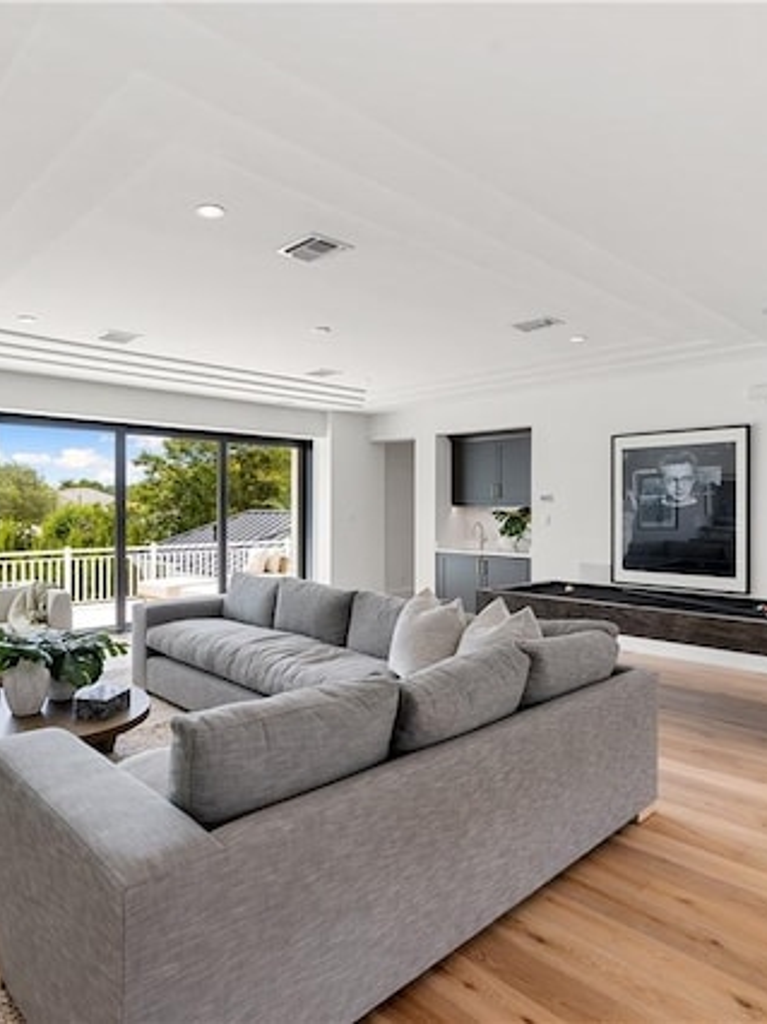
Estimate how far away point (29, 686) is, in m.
3.004
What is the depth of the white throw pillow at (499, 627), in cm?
281.8
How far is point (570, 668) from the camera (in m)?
2.486
